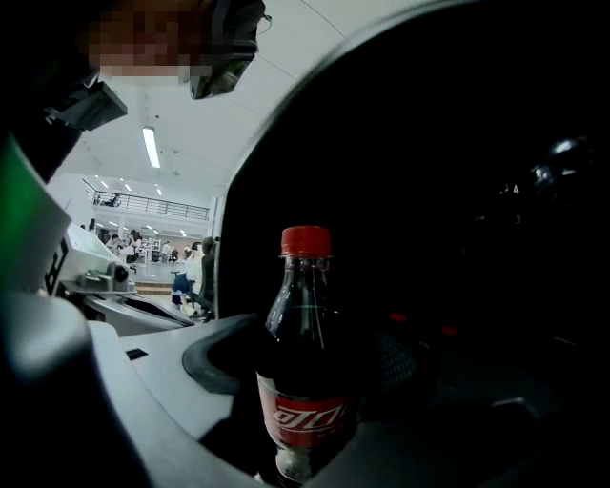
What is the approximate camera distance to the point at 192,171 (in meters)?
2.702

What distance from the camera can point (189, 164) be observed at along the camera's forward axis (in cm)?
245.3

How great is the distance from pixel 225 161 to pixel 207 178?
98.3cm

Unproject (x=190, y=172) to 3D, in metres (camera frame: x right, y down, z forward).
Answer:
(-2.855, -1.744, 2.746)

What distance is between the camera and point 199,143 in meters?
1.967

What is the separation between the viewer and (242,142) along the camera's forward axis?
6.978 ft

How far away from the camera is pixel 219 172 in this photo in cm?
291.0

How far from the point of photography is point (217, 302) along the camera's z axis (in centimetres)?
18.8

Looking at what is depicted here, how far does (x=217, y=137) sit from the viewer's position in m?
1.926

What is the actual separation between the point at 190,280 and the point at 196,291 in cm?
17.2

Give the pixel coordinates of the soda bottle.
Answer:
(306,362)

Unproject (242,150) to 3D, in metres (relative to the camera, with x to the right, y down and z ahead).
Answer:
(-1.219, -1.786, 2.320)

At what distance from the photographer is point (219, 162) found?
8.467 feet
